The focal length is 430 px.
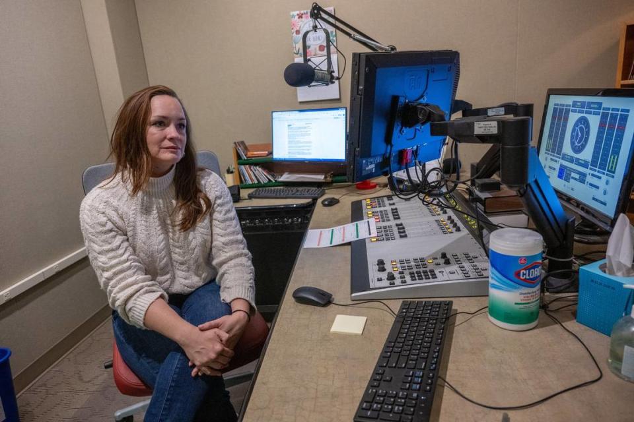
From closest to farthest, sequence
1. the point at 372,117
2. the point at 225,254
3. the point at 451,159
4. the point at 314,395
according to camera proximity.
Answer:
the point at 314,395, the point at 372,117, the point at 225,254, the point at 451,159

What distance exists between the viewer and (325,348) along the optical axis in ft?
3.05

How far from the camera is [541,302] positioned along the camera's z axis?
102 centimetres

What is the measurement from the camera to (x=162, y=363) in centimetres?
123

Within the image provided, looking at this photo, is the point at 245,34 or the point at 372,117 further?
the point at 245,34

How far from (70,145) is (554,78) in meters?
2.85

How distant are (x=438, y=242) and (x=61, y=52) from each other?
2.32 metres

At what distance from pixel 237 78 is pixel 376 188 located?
1258mm

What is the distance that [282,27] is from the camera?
272 centimetres

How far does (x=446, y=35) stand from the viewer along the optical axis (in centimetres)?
259

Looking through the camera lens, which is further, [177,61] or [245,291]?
[177,61]

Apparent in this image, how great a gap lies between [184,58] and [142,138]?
172 centimetres

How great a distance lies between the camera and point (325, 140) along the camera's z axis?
8.32 ft

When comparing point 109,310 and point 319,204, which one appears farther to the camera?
point 109,310

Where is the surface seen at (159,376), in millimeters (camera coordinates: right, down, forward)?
(-428, 452, 1168)

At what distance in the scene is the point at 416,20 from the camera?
2.59 m

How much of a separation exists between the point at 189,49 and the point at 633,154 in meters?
2.60

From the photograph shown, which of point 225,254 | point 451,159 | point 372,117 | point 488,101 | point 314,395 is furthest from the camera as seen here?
point 488,101

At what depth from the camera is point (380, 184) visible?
238 centimetres

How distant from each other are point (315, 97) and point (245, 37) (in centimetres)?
59

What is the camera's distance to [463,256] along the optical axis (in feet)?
3.99

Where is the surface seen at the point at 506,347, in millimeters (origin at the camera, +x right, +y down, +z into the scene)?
(386, 277, 874)

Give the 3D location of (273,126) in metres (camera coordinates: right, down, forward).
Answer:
(-0.27, -0.52, 2.66)
